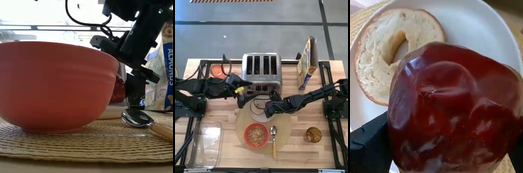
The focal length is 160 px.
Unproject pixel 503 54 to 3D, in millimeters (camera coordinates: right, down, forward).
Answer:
(59, -28, 138)

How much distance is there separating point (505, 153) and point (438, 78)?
0.162 feet

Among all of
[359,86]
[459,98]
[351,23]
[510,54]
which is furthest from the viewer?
[351,23]

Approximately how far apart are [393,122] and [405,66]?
0.027 metres

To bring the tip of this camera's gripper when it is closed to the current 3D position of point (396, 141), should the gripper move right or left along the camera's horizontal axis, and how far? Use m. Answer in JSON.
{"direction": "left", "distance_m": 0.028}

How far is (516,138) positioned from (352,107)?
173 mm

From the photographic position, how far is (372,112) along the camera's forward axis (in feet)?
0.589

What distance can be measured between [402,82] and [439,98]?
0.072 ft

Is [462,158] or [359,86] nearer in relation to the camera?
[462,158]

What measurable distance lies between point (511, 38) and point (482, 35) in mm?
27

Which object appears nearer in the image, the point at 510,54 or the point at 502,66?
the point at 502,66

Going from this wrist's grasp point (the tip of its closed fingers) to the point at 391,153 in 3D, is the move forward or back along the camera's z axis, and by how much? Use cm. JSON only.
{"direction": "back", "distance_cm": 2.4}

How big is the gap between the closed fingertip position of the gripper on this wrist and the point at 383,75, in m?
0.088

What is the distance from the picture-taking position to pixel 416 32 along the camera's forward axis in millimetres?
156

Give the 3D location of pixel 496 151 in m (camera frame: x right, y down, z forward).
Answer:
(0.027, 0.029, 0.070)

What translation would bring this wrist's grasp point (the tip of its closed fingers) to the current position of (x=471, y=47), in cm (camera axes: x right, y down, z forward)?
(2.5, -5.7, 4.5)

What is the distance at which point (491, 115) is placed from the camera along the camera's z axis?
0.064 metres

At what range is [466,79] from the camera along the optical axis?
0.064m

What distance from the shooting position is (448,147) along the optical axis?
65 mm

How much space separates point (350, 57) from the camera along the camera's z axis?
0.596ft

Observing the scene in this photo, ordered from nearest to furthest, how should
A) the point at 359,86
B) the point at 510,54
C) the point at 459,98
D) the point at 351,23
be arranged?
the point at 459,98
the point at 510,54
the point at 359,86
the point at 351,23

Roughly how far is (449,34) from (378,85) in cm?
9.1

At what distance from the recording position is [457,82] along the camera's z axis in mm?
64

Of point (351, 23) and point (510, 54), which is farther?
point (351, 23)

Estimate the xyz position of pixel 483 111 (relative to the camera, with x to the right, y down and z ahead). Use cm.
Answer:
(1.9, 1.0, 6.3)

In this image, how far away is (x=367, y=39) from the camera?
0.565ft

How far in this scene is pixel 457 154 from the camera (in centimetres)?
6.6
